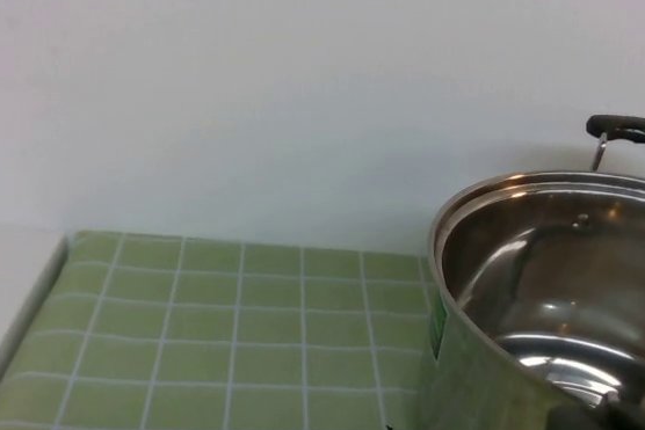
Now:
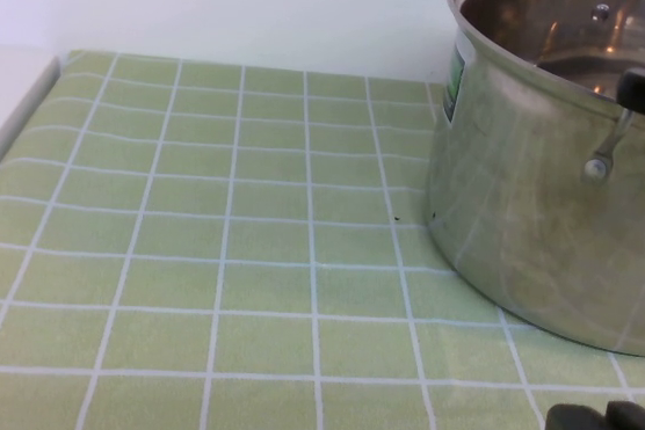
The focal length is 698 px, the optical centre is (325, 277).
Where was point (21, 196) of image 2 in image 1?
[25, 418]
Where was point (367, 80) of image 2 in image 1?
[361, 256]
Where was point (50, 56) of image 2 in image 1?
[58, 237]
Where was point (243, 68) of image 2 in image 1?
[242, 247]
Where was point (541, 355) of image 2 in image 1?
out of view
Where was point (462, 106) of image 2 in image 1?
[446, 352]
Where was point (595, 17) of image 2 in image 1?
[575, 224]
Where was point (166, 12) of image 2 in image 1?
[169, 199]
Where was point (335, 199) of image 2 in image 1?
[330, 405]
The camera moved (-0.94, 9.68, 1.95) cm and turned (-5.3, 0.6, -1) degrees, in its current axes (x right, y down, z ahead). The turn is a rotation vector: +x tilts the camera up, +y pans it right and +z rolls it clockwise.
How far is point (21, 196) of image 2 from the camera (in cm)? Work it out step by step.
Same point in image 1: (25, 418)
Lens distortion: small
With the camera's turn undone = (25, 418) rotated by (5.3, -0.6, 1) degrees = (19, 347)
Parallax in y = 347 - 196 = 151 px
Pixels from centre = 347 - 277 = 70 px
Depth = (focal length · move down - pixels from centre · move ahead) / parallax = (698 · 9.68 - 70 · 1.95) / 151 = (6756.64 - 136.5) / 151 = 6620.14 / 151 = 43.8 cm
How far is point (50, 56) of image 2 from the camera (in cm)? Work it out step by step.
Same point in image 1: (58, 237)
Lens distortion: small
With the camera's turn undone = (58, 237) rotated by (5.3, -0.6, 1) degrees = (48, 167)
Parallax in y = 167 - 56 = 111 px
Pixels from centre = 167 - 277 = -110 px
Depth = (focal length · move down - pixels from centre · move ahead) / parallax = (698 · 9.68 - (-110) · 1.95) / 111 = (6756.64 - (-214.5)) / 111 = 6971.14 / 111 = 62.8 cm
